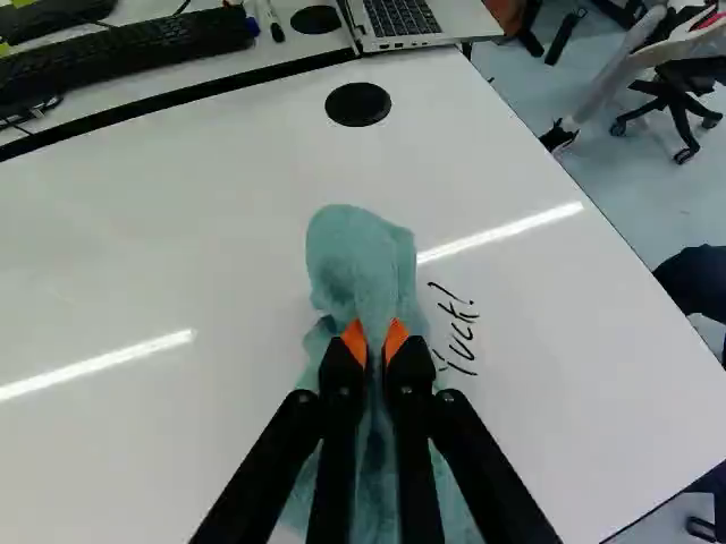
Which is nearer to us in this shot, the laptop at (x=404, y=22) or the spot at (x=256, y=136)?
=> the spot at (x=256, y=136)
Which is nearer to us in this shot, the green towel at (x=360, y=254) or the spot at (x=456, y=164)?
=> the green towel at (x=360, y=254)
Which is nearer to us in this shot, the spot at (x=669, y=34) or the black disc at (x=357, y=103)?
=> the black disc at (x=357, y=103)
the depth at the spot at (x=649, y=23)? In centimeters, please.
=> 87.8cm
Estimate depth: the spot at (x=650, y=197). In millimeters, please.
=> 1252mm
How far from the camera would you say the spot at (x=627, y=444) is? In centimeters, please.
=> 20.8cm
